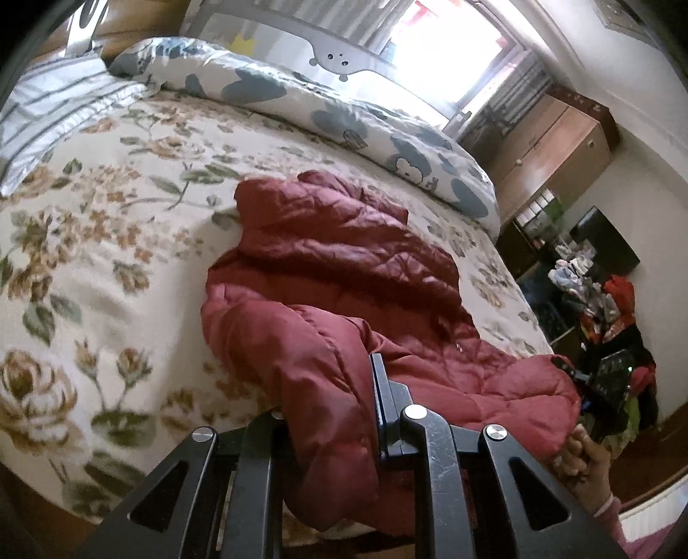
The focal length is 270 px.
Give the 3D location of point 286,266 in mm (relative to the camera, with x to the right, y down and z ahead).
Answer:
(-63, -26, 298)

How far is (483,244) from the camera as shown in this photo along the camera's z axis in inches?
37.41

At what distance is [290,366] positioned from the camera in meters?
0.088

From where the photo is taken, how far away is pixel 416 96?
1316 millimetres

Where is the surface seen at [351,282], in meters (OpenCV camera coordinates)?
(0.011, -0.008, 0.324)

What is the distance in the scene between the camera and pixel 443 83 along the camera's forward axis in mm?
1393

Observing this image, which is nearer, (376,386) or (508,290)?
(376,386)

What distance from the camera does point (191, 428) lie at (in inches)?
6.85

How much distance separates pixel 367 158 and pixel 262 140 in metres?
0.433

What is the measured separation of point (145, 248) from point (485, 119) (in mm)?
2429

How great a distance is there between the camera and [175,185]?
0.349 metres

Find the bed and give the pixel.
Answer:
(108,241)

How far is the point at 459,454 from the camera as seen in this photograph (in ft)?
0.204

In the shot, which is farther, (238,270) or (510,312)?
(510,312)

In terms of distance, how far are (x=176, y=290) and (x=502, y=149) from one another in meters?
2.627

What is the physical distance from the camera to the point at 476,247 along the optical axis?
87.2 centimetres

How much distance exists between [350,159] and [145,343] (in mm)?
800

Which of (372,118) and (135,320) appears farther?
(372,118)
